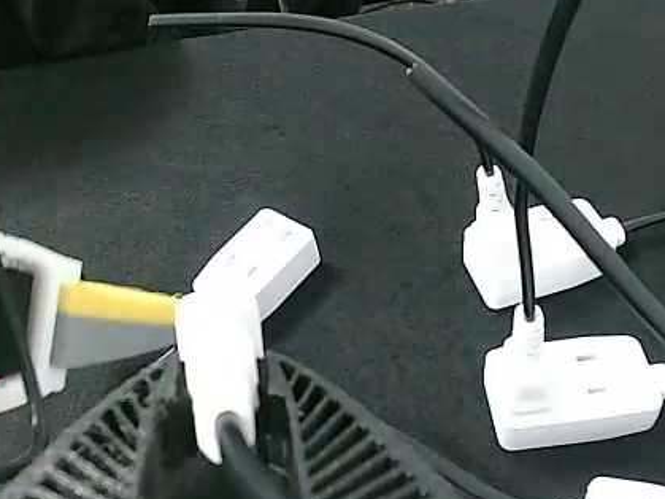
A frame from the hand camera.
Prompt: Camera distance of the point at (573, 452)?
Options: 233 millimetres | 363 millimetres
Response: 233 millimetres

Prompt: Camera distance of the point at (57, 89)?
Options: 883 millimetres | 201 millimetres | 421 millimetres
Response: 421 millimetres

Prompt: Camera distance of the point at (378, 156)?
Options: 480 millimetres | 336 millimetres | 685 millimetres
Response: 336 millimetres

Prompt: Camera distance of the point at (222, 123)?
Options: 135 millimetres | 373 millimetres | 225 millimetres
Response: 373 millimetres

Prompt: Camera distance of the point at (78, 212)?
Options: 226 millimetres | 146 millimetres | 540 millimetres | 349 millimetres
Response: 349 millimetres

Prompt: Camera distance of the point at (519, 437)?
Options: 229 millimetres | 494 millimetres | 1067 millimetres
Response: 229 millimetres

